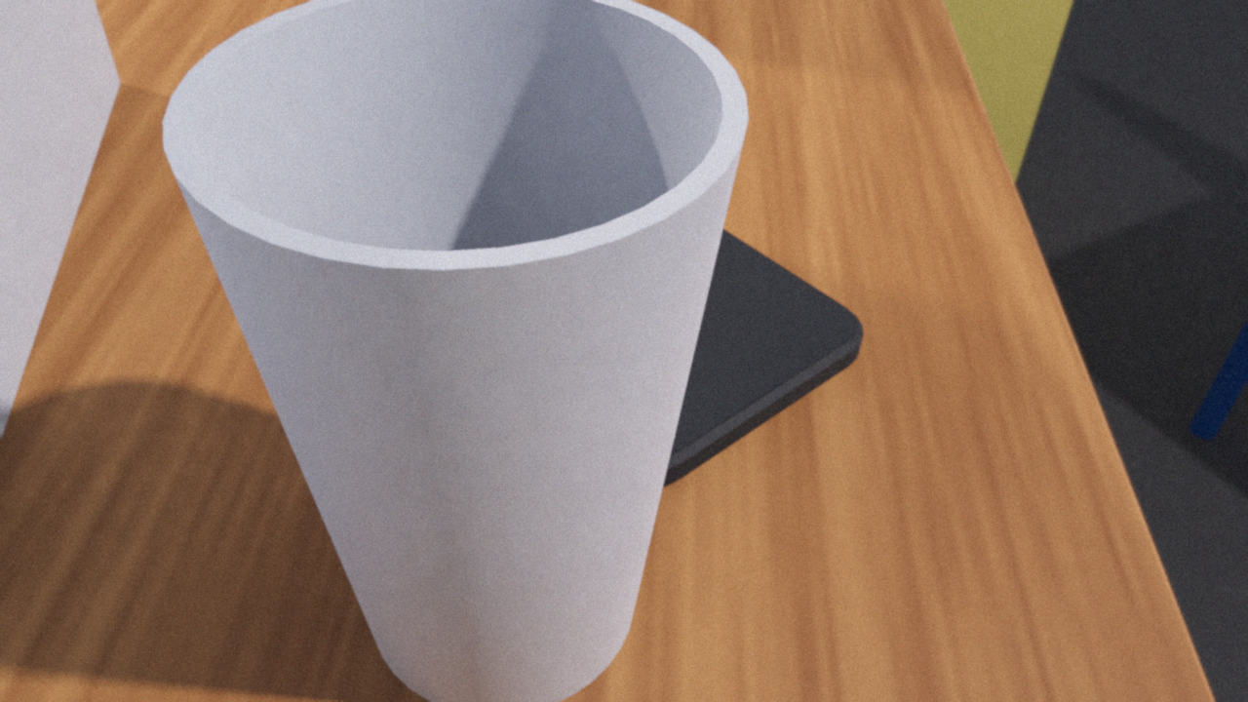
(1) Which is nearest the camera out of the cup seen at column 481, row 364 and the spot at column 367, row 522?
Solution: The cup seen at column 481, row 364
(2) Tell me by how much the spot at column 965, row 252 is farther from the camera than the spot at column 462, row 180.
Solution: About 11.1 cm
(3) which of the spot at column 865, row 5 and the spot at column 1038, row 360 does the camera see from farther away
Solution: The spot at column 865, row 5
